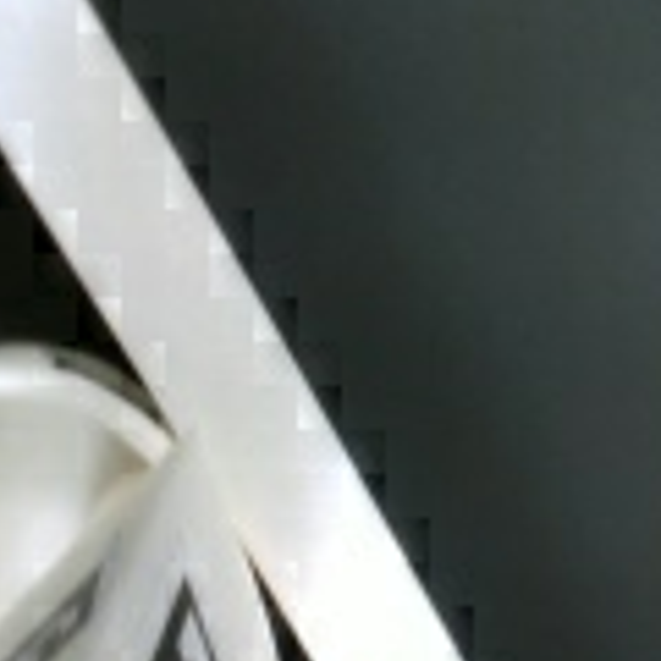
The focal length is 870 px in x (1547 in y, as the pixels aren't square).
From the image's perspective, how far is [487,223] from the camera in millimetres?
202

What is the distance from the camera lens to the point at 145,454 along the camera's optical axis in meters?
0.158

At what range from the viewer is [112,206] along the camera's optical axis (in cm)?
15.6

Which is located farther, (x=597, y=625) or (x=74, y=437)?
(x=597, y=625)

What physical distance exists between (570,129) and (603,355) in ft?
0.105

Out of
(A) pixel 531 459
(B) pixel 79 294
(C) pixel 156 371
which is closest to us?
(C) pixel 156 371

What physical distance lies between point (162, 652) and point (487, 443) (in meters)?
0.107

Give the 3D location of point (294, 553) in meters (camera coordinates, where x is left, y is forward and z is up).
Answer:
(0.007, 0.164, -0.024)

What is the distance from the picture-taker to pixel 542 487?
8.12 inches

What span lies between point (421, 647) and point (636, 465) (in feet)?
0.242

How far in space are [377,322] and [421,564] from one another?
0.110 ft

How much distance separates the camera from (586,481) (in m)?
0.209

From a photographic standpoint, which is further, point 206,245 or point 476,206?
point 476,206

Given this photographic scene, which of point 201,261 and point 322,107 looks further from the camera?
point 322,107

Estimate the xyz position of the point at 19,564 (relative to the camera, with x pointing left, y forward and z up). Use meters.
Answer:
(0.061, 0.175, -0.026)

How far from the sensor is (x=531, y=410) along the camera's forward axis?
0.205 meters

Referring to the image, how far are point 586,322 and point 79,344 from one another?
116 millimetres

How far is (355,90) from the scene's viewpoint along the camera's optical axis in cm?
19.6

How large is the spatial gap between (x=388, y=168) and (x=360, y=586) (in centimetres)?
5.8

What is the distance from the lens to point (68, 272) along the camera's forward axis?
185mm

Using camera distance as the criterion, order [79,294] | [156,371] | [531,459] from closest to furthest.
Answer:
[156,371]
[79,294]
[531,459]

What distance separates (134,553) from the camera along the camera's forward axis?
11.8cm

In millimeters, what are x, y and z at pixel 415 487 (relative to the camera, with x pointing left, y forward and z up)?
(-20, 200, -21)
